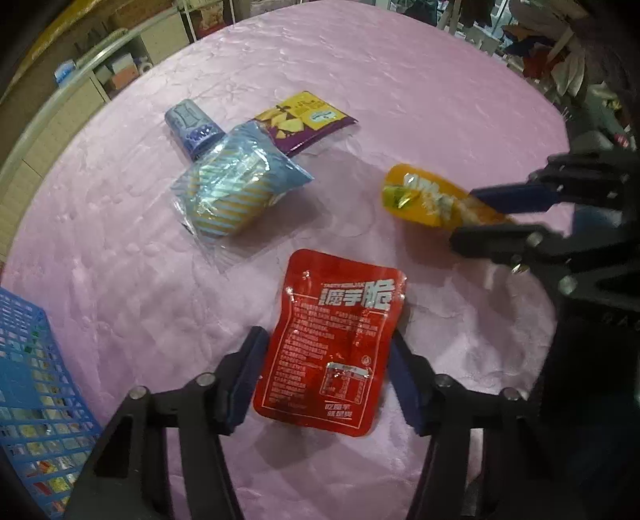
Question: What's the camera's distance to the surface at [472, 254] in cm?
Answer: approx. 9.7 centimetres

Question: i need the depth for the surface at [438, 323]
Give it in cm.
Answer: approx. 12.0 centimetres

Question: I need the depth offset of the surface at [198, 79] relative to the surface at [492, 367], please. Give it in cm.
Answer: approx. 6.9 centimetres

Question: How far away from the viewer does the surface at [256, 134] sit in cm?
Answer: approx. 12.6 centimetres

